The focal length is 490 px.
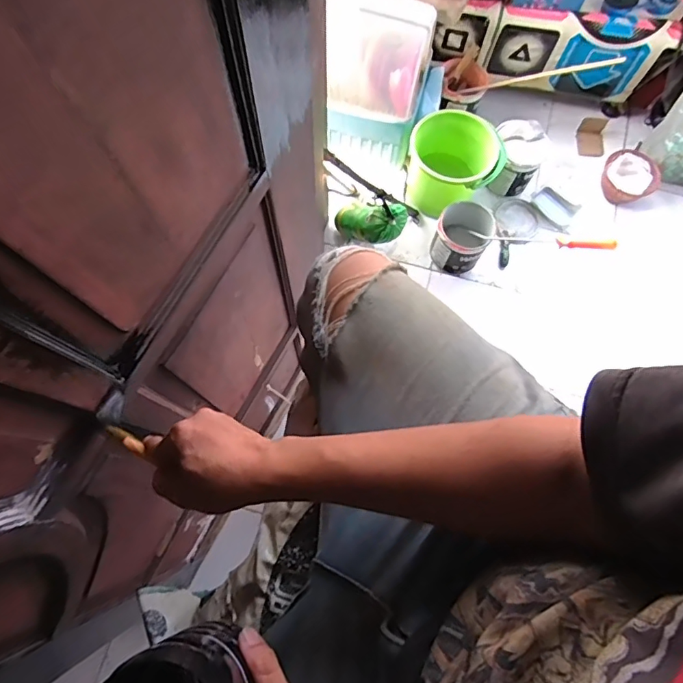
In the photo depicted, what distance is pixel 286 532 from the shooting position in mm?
494

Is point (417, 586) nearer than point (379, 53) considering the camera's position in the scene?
Yes

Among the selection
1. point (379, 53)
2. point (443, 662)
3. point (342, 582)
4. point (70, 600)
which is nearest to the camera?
point (443, 662)

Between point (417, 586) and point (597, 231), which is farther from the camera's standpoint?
point (597, 231)

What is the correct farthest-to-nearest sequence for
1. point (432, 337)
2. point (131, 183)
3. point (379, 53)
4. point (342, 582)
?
point (379, 53)
point (432, 337)
point (342, 582)
point (131, 183)

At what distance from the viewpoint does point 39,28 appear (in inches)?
9.59

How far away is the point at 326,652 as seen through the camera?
38.4 centimetres

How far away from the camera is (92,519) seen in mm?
576

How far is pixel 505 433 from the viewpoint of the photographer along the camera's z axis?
1.010 feet

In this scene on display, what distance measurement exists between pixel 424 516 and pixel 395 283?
0.768 ft

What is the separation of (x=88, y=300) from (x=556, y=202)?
173.0 centimetres

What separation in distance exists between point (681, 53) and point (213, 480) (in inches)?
81.60

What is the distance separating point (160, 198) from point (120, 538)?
66.9 centimetres

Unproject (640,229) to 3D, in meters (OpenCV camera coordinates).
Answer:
(1.063, -0.398, 1.752)

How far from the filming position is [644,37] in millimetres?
1647

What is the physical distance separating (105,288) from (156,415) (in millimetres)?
220

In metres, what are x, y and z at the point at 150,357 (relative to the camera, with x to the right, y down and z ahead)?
(-0.201, 0.017, 0.518)

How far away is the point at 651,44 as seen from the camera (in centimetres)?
165.0

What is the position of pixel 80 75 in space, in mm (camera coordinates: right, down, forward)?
(-146, -149, 276)

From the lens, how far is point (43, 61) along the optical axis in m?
0.252

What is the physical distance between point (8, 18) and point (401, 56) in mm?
1517

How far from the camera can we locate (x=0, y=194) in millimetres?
268
